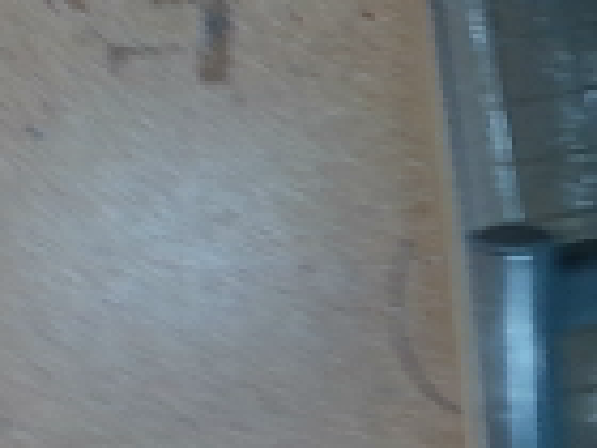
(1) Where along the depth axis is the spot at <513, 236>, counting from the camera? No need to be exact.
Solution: About 26 centimetres.
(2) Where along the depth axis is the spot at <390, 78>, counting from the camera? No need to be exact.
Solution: About 50 centimetres.
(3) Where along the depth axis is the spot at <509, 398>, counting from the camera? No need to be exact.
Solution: About 27 centimetres.
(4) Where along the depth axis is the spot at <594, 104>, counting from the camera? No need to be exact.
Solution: About 38 centimetres.
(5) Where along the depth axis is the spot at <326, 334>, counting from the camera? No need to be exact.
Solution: About 52 centimetres.
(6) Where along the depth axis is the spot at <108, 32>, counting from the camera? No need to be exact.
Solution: About 50 centimetres.
